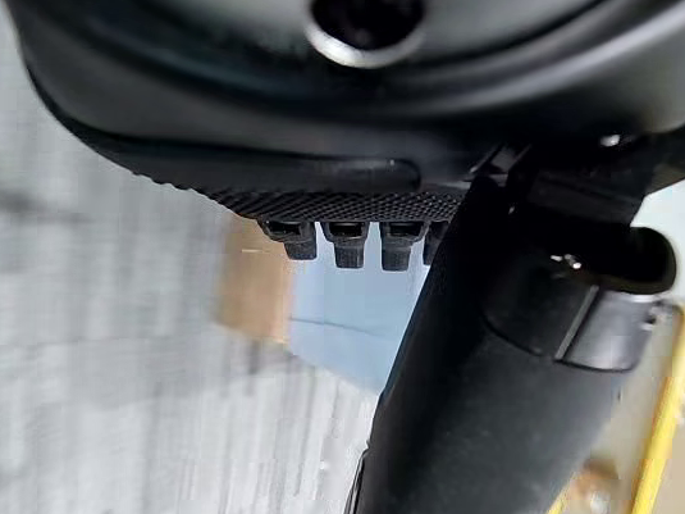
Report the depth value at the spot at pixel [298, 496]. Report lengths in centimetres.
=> approx. 118.3 centimetres
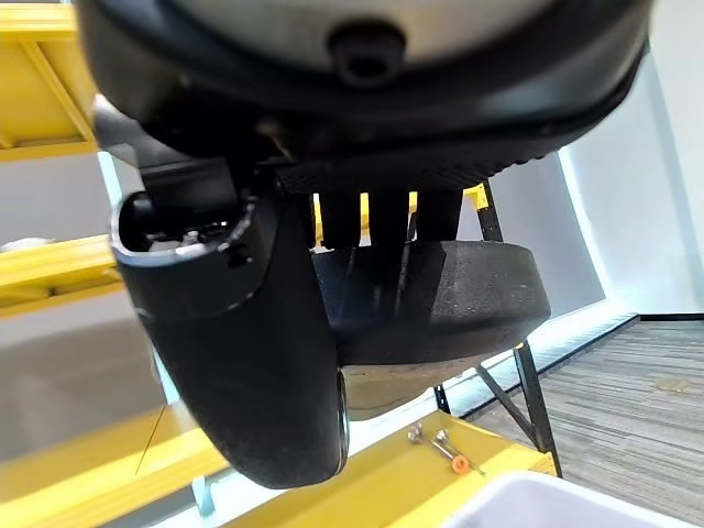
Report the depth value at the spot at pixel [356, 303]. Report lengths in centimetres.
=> approx. 8.4 centimetres
